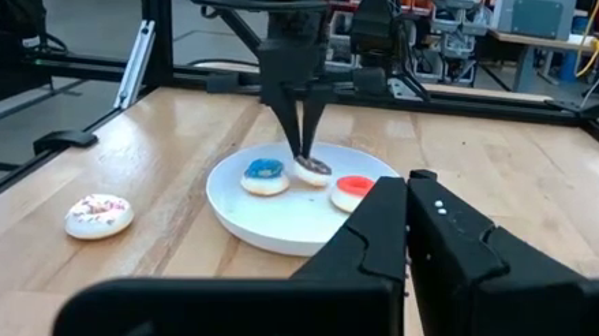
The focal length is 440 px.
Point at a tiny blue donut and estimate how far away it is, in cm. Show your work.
Pixel: (266, 168)
Edges: (247, 168), (283, 168)
Size in the image = 283 - 247 = 36 px
Physical size ~ 3.6 cm
Depth = focal length * physical size / size in the image = 440 * 3.6 / 36 = 44.0 cm
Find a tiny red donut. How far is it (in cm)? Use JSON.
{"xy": [354, 185], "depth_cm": 44.8}
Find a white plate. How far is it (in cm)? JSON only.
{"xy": [287, 223], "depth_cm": 39.4}
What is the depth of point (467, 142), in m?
0.63
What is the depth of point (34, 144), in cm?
49.2
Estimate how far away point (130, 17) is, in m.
3.55
